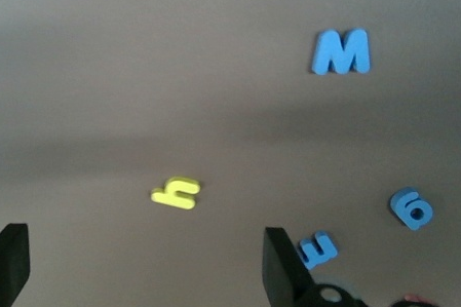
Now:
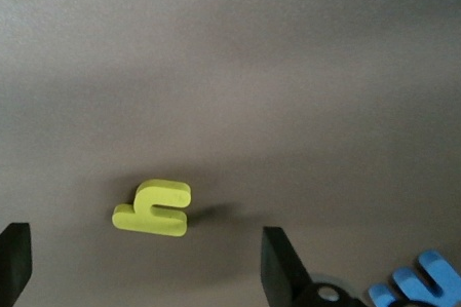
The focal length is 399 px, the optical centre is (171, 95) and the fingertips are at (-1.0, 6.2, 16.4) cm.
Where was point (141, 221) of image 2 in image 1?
[168, 198]
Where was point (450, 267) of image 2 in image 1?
[329, 240]
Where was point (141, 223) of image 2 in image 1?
[168, 200]
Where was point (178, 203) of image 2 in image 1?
[191, 191]
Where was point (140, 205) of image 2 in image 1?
[168, 190]
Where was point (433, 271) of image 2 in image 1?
[320, 241]
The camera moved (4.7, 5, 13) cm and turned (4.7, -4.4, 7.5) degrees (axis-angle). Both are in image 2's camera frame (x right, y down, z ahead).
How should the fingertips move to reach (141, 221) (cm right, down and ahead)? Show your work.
Match in image 1: (168, 198)
Lens distortion: small
With the camera's turn undone = (168, 198) rotated by (-4.7, 4.4, -7.5) degrees = (215, 232)
Shift in x = 215 − 141 = 74 px
Pixels from centre = 215 − 171 = 44 px
Depth = (focal length × move right − pixels from centre × move ahead) / shift = (399 × 4.7 − 44 × 13) / 74 = (1875.3 − 572) / 74 = 1303.3 / 74 = 17.6 cm
Right of the camera = (x − centre x) × depth / focal length = (141 − 171) × 17.6 / 399 = -1.3 cm
Down from the camera = (y − centre y) × depth / focal length = (221 − 95) × 17.6 / 399 = 5.6 cm
Offset = (right, down, depth) − fingertips = (-1.3, 5.6, 17.6) − (-1.0, 6.2, 16.4) = (-0.3, -0.6, 1.2) cm
If I closed now, would that point be between the fingertips? maybe
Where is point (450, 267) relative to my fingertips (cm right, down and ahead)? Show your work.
Match in image 1: (329, 240)
Lens distortion: small
With the camera's turn undone = (329, 240) rotated by (-4.7, 4.4, -7.5) degrees = (393, 259)
Shift in x = 393 − 450 = -57 px
Pixels from centre = 393 − 171 = 222 px
Depth = (focal length × move right − pixels from centre × move ahead) / shift = (399 × 4.7 − 222 × 13) / (-57) = (1875.3 − 2886) / (-57) = -1010.7 / (-57) = 17.7 cm
Right of the camera = (x − centre x) × depth / focal length = (450 − 171) × 17.7 / 399 = 12.4 cm
Down from the camera = (y − centre y) × depth / focal length = (267 − 95) × 17.7 / 399 = 7.6 cm
Offset = (right, down, depth) − fingertips = (12.4, 7.6, 17.7) − (-1.0, 6.2, 16.4) = (13.4, 1.4, 1.3) cm
If I closed now, would that point be between the fingertips? no
